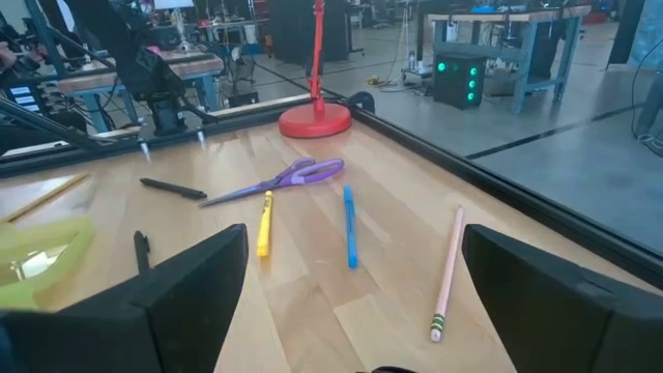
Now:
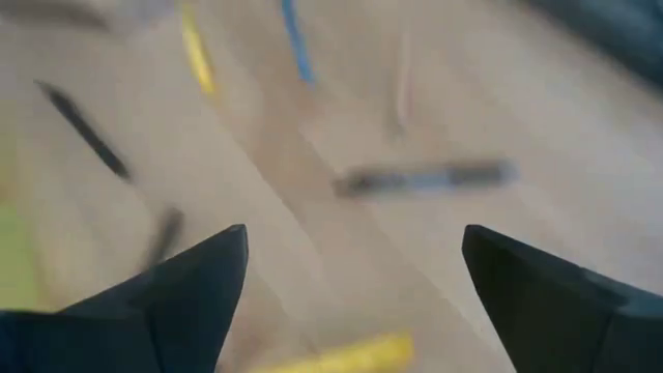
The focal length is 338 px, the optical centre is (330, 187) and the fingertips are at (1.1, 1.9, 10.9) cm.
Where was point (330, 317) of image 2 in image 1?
out of view
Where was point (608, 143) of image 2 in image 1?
out of view
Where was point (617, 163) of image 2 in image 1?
out of view
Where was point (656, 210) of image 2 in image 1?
out of view
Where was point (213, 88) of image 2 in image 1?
[266, 255]
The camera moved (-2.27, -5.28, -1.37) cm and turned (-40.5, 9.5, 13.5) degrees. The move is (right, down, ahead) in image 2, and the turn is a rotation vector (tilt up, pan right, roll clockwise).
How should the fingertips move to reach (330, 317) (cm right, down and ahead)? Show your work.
In image 1: out of view, so can't triangulate
Depth ≈ 23.8 cm
Right of the camera = (x − centre x) × depth ÷ focal length = (330 − 330) × 23.8 ÷ 338 = 0.0 cm
Down from the camera = (y − centre y) × depth ÷ focal length = (317 − 187) × 23.8 ÷ 338 = 9.2 cm
From the fingertips = (right, down, depth) − fingertips = (0.0, 9.2, 23.8) − (1.1, 1.9, 10.9) = (-1.1, 7.3, 12.9) cm
Is that point where the fingertips would close? no
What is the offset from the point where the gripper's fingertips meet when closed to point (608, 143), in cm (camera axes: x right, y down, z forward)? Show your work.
In image 1: out of view, so can't triangulate
Depth ≈ 26.2 cm
Right of the camera ≈ 21.9 cm
Down from the camera ≈ -3.4 cm
From the fingertips = (right, down, depth) − fingertips = (21.9, -3.4, 26.2) − (1.1, 1.9, 10.9) = (20.8, -5.3, 15.3) cm
Is that point where the fingertips would close? no
